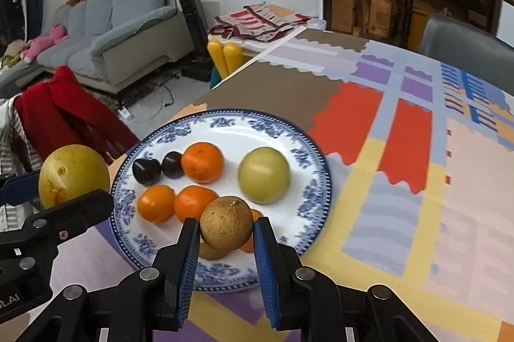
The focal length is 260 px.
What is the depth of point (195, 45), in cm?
189.1
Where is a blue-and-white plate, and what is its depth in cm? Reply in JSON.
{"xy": [297, 216], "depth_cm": 21.1}
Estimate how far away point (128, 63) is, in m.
1.669
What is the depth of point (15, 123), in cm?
36.8
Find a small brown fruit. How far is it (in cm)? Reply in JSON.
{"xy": [225, 223], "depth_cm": 11.4}
